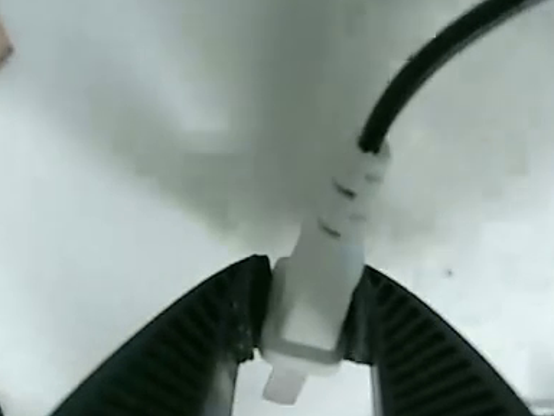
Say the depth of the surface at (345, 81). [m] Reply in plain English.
Seen from the camera, the surface at (345, 81) lies at a depth of 0.11 m.

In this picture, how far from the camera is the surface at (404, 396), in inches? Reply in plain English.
The z-distance from the camera to the surface at (404, 396) is 4 in.

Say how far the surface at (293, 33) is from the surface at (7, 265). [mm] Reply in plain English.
The surface at (293, 33) and the surface at (7, 265) sit about 92 mm from each other.

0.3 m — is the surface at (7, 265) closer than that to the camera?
Yes.

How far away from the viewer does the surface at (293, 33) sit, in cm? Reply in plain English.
The surface at (293, 33) sits 10 cm from the camera.

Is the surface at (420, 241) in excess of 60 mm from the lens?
Yes.

